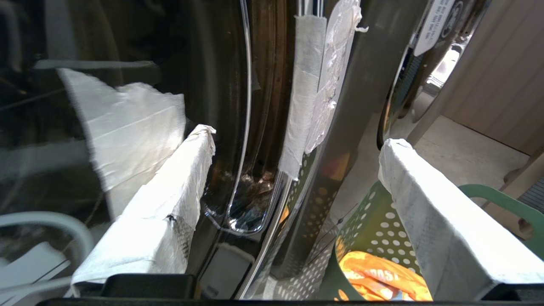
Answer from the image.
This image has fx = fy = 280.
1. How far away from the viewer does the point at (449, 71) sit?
0.537 m.
